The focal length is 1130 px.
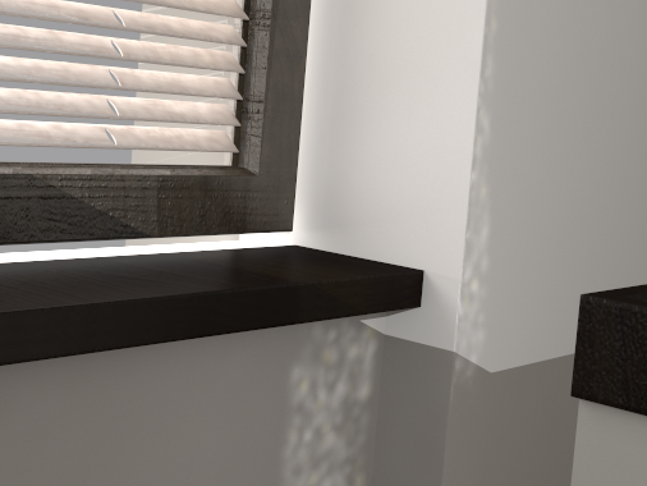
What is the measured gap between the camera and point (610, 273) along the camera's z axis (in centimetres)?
171

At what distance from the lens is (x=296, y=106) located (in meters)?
1.53

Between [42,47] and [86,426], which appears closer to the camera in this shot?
[86,426]

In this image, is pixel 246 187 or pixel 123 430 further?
pixel 246 187

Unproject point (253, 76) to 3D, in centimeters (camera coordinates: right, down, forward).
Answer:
(-9, -22, 149)

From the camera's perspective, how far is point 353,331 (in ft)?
4.74

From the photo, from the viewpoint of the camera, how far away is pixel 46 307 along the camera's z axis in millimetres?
1027

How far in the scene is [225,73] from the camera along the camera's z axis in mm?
1676

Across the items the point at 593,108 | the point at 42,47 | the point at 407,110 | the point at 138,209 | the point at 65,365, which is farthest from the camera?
the point at 593,108

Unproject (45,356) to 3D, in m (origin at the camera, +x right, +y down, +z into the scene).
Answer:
(-0.25, 0.10, 1.03)

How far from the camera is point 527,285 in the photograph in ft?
5.03

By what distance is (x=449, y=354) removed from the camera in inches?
56.2

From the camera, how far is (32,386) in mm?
1096

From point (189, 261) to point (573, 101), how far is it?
1.92 feet

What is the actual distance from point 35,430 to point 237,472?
11.6 inches

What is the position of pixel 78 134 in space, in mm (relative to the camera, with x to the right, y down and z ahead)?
(-284, -126, 1323)

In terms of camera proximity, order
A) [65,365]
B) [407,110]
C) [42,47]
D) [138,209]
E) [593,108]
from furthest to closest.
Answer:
1. [593,108]
2. [407,110]
3. [138,209]
4. [42,47]
5. [65,365]

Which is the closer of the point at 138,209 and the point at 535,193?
the point at 138,209

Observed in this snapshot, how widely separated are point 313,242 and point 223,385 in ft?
1.12

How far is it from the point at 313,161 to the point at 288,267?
239mm

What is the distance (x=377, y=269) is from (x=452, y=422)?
216 millimetres

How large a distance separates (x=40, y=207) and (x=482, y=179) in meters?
0.54

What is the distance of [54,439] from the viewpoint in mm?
1124
